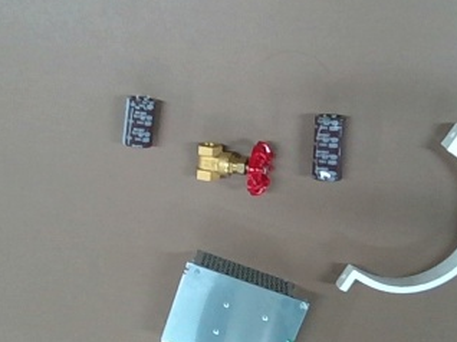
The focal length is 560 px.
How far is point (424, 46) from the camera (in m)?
0.520
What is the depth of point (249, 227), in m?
0.581
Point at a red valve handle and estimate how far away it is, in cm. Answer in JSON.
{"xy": [260, 158], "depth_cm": 52.1}
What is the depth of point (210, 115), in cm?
55.2
